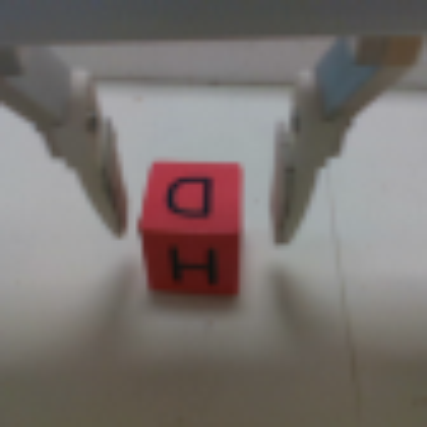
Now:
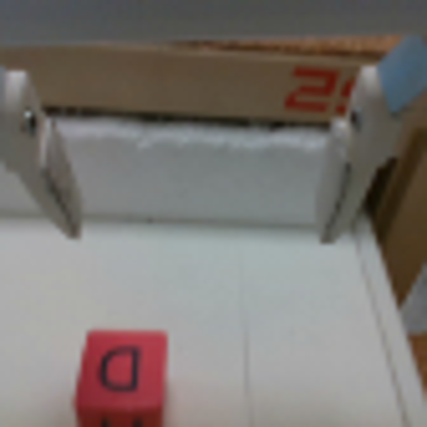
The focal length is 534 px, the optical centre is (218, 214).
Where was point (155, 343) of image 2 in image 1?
[229, 173]
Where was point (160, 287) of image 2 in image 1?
[229, 147]
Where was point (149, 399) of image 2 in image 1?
[224, 225]
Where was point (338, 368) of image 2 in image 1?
out of view
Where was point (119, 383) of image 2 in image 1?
[189, 209]
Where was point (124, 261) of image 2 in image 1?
[189, 123]
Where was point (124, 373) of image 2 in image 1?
[194, 200]
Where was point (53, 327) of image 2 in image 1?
hidden
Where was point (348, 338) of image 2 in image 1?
out of view
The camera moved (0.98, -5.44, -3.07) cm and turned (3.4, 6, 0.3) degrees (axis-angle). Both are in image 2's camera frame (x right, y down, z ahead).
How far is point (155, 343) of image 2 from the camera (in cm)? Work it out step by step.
Match in image 1: (229, 173)
Lens distortion: small
Corrected for the turn = (229, 173) rotated by (-3.4, -6, -0.3) degrees = (173, 205)
Disparity in y = 205 - 343 = -138 px
Pixels from centre = 205 - 214 = -9 px
Depth = (focal length * move down - pixels from centre * move ahead) / disparity = (534 * (-5.44) - (-9) * (-3.07)) / (-138) = (-2904.96 - 27.63) / (-138) = -2932.59 / (-138) = 21.3 cm
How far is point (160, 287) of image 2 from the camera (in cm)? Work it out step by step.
Match in image 1: (229, 147)
Lens distortion: small
Corrected for the turn = (229, 147) rotated by (-3.4, -6, -0.3) degrees = (173, 179)
Disparity in y = 179 - 287 = -108 px
Pixels from centre = 179 - 214 = -35 px
Depth = (focal length * move down - pixels from centre * move ahead) / disparity = (534 * (-5.44) - (-35) * (-3.07)) / (-108) = (-2904.96 - 107.45) / (-108) = -3012.41 / (-108) = 27.9 cm
